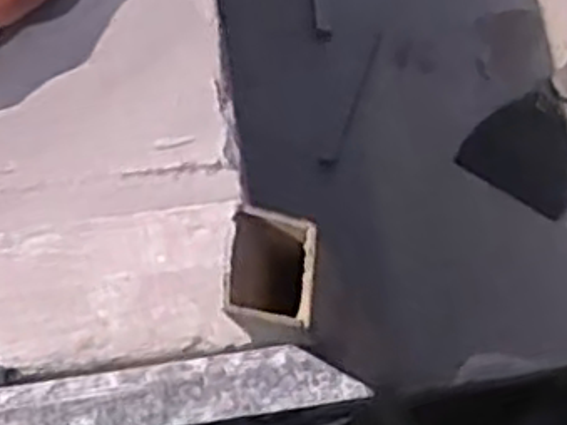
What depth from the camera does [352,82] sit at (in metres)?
0.849

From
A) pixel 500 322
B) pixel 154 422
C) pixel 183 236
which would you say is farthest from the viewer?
pixel 500 322

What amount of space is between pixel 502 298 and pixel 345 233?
0.133 meters

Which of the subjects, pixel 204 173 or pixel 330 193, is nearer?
pixel 204 173

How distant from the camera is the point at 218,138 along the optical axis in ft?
1.370

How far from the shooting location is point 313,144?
830 millimetres

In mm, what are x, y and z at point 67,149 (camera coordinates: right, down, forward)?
(-84, -24, 413)

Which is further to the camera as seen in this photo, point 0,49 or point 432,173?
point 432,173

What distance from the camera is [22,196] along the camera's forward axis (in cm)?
40.8

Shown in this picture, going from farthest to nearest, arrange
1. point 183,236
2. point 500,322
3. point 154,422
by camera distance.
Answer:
point 500,322, point 183,236, point 154,422

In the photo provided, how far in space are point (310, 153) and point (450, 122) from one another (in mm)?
117

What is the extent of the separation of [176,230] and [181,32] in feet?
0.271

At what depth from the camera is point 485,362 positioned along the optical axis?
2.591ft

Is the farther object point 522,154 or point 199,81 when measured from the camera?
point 522,154

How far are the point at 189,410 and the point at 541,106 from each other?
62.0cm

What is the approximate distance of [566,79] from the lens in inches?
33.10

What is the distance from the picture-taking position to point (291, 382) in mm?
286

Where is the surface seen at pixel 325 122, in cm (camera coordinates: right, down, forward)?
(3.4, -7.1, 83.7)

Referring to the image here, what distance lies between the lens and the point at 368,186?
81.8 centimetres

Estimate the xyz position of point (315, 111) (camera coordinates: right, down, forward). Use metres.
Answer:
(0.026, -0.081, 0.839)

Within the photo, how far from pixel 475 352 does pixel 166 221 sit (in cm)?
44.1

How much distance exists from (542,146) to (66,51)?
504mm

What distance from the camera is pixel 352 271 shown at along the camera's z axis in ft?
2.617
